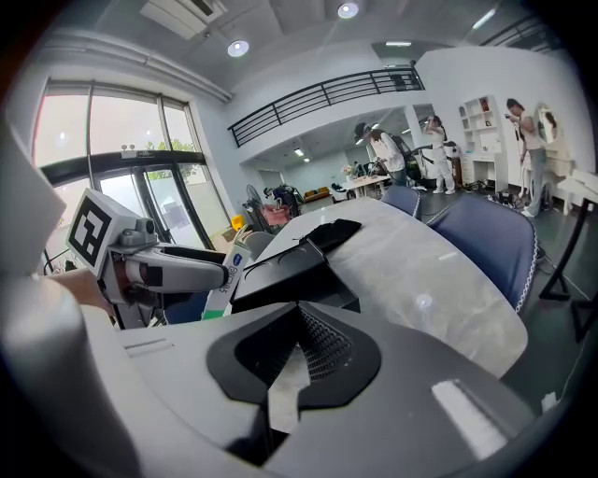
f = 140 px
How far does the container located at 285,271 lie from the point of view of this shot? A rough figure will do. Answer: ~32 cm
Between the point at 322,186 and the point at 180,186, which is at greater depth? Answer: the point at 322,186
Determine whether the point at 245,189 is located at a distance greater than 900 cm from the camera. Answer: no
